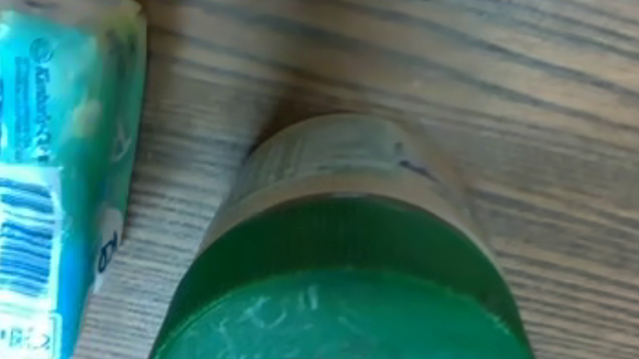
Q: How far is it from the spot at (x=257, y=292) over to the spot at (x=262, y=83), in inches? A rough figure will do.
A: Approximately 3 inches
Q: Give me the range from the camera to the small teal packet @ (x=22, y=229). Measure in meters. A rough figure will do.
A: Approximately 0.12 meters
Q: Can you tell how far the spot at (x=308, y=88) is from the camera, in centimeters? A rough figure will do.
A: Approximately 16 centimeters
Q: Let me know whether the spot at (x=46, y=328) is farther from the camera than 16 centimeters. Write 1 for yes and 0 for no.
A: 0
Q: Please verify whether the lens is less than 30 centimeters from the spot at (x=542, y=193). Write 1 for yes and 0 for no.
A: 1
